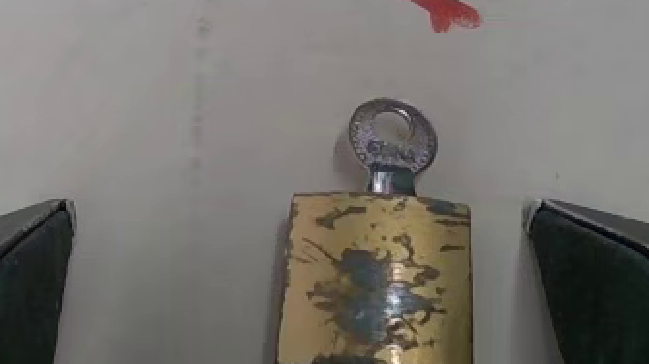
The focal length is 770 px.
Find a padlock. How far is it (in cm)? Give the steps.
Pixel: (380, 260)
Edges: (281, 321), (471, 321)
Size in pixels = 471 − 281 = 190 px
Real size ≈ 2.3 cm
Depth = focal length × real size ÷ size in pixels = 770 × 2.3 ÷ 190 = 9.3 cm
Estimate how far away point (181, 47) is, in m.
0.116
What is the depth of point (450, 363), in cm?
8.8
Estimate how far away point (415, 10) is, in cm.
11.7
